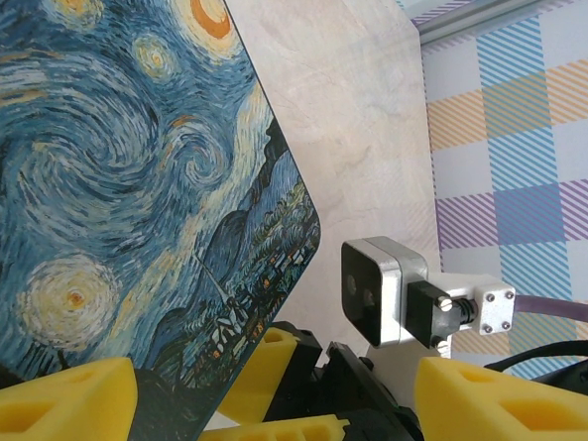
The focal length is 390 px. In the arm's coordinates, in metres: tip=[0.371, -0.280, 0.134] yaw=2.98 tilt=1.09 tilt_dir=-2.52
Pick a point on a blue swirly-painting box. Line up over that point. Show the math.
Blue swirly-painting box: at (140, 224)
Going straight down, the gripper lands at: (170, 367)
Offset right in the picture ≈ -0.015 m
Offset up in the picture ≈ 0.040 m
Picture right, in the arm's axes = (cos(yaw), sin(yaw)) = (cos(2.98), sin(2.98)) = (-0.987, 0.161)
Picture up, in the arm's axes = (-sin(yaw), cos(yaw)) = (-0.161, -0.987)
Move = offset right × picture right + offset up × picture up = -0.015 × (-0.987, 0.161) + 0.040 × (-0.161, -0.987) = (0.008, -0.042) m
Goal = tip + move = (0.371, -0.280) + (0.008, -0.042) = (0.379, -0.322) m
Length of the move = √(0.008² + (-0.042)²) = 0.043 m
Lined up to begin with (within 0.02 m)? 0.043 ≥ 0.02, so no
